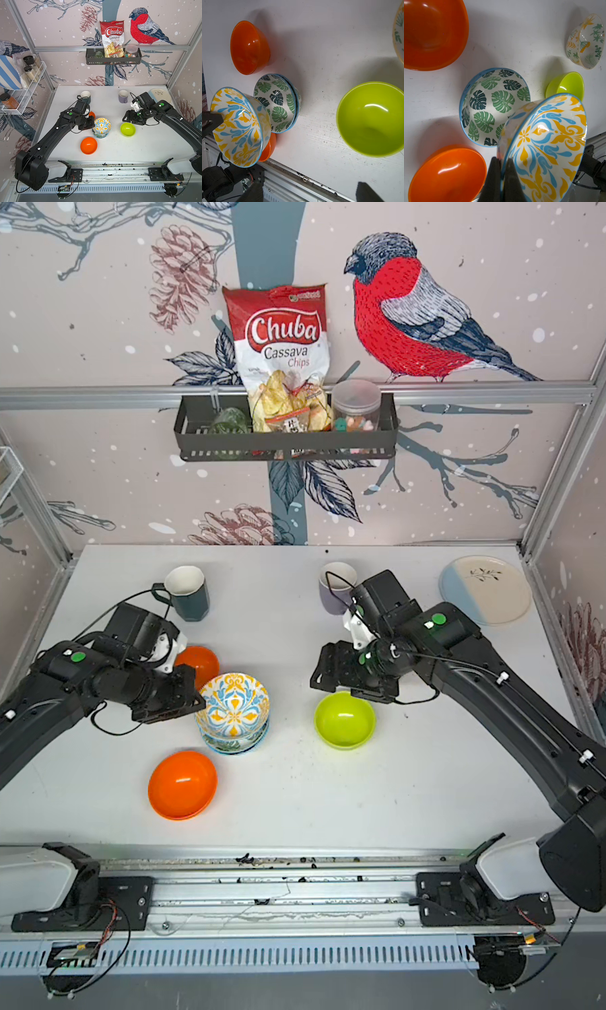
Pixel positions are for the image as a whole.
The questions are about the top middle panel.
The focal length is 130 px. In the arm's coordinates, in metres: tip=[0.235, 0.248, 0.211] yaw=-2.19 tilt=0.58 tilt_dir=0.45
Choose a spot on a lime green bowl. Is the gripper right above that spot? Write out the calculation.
Lime green bowl: pixel (376, 119)
Going straight down, the gripper lands at: (356, 127)
Offset right in the image ≈ 0.029 m
Offset up in the image ≈ 0.016 m
Image right, in the arm's axes = (cos(yaw), sin(yaw)) = (cos(-2.19), sin(-2.19)) = (-0.580, -0.814)
Image up, in the arm's axes = (-sin(yaw), cos(yaw)) = (0.814, -0.580)
Move = offset right × image right + offset up × image up = 0.029 × (-0.580, -0.814) + 0.016 × (0.814, -0.580) = (-0.004, -0.033) m
Goal = tip + move = (0.235, 0.248) + (-0.004, -0.033) = (0.231, 0.215) m
Length of the move = √((-0.004)² + (-0.033)²) = 0.033 m
Lined up (within 0.02 m)? 0.033 ≥ 0.02, so no
